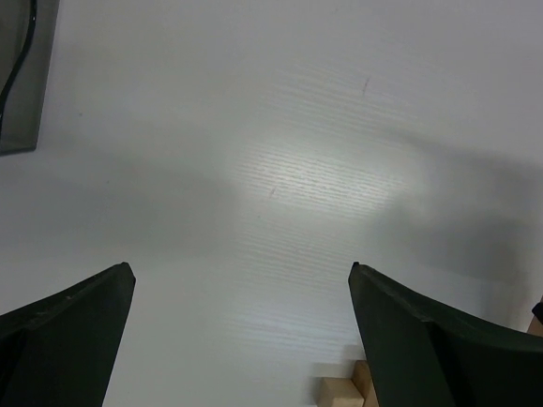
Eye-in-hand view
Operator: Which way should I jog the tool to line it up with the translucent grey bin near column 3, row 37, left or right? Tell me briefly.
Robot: The translucent grey bin near column 3, row 37? left.
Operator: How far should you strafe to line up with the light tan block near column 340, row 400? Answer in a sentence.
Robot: My estimate is 3.2 inches to the right.
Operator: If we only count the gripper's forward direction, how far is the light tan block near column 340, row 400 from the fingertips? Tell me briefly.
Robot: Around 0.2 inches forward.
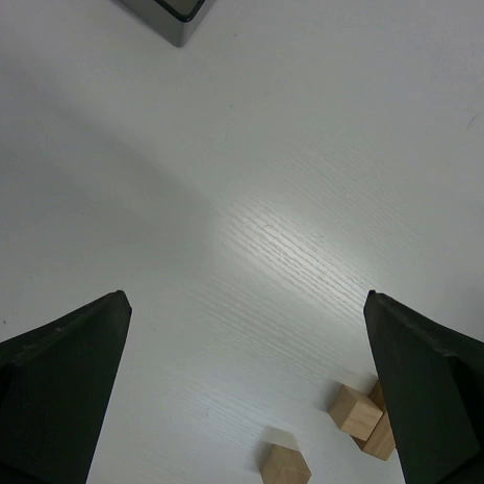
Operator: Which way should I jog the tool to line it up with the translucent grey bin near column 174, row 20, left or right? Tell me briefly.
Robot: The translucent grey bin near column 174, row 20? left.
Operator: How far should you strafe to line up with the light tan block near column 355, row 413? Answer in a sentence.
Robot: My estimate is 3.3 inches to the right.
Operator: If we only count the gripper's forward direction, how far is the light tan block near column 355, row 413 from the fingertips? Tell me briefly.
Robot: Around 1.3 inches forward.
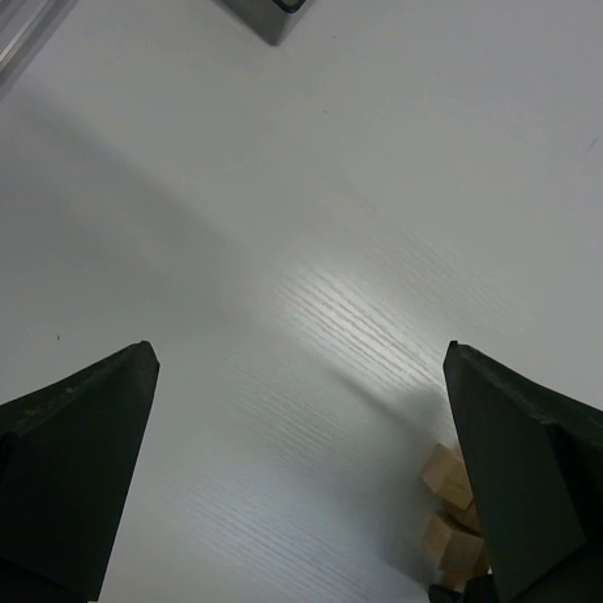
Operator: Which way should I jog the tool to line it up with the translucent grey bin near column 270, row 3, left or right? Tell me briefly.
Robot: The translucent grey bin near column 270, row 3? left.
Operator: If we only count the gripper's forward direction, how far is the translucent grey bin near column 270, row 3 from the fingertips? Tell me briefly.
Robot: Around 8.6 inches forward.
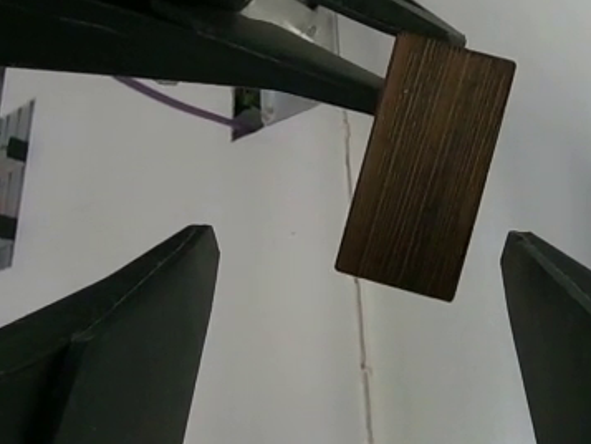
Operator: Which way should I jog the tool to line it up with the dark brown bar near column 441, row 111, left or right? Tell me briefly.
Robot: The dark brown bar near column 441, row 111? right.
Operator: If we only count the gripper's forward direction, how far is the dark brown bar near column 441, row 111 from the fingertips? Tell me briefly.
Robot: Around 1.1 inches forward.
